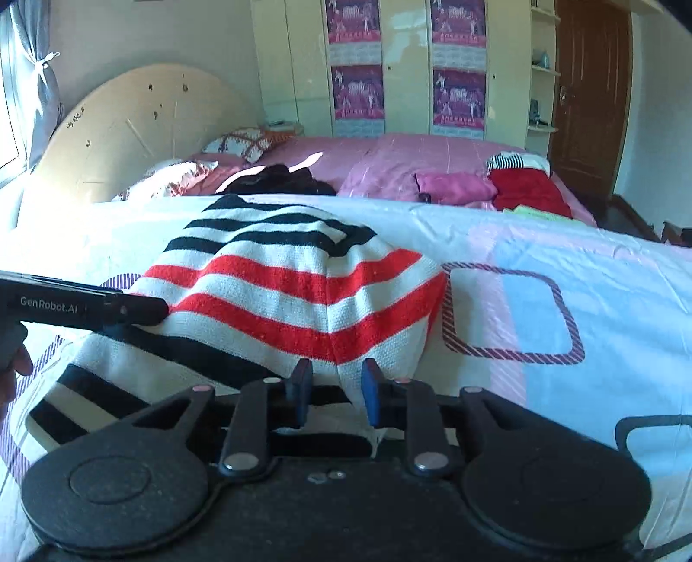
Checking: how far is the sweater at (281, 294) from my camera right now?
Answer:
around 7in
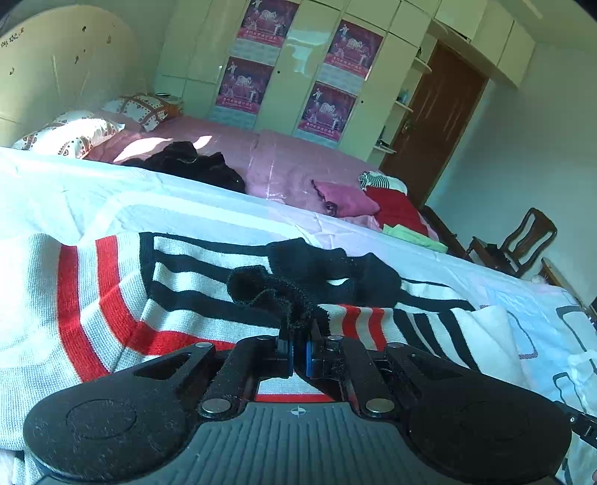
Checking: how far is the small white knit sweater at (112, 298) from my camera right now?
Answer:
around 6in
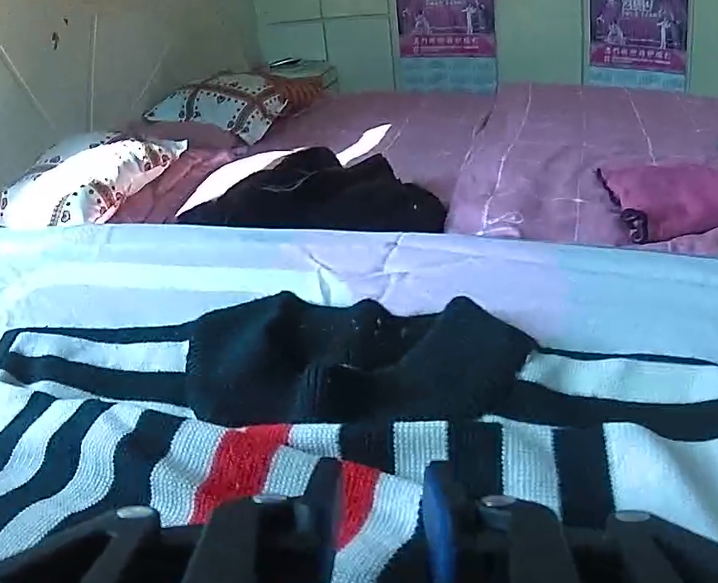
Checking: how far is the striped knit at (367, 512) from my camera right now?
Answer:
around 7in
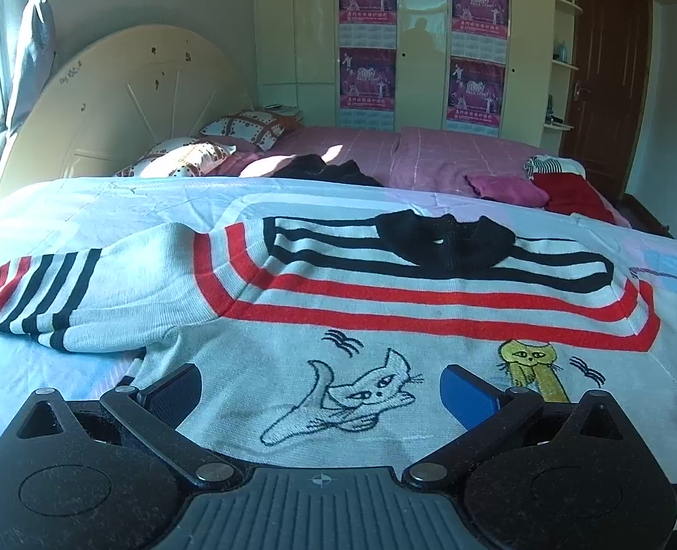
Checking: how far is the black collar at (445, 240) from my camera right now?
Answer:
around 14in
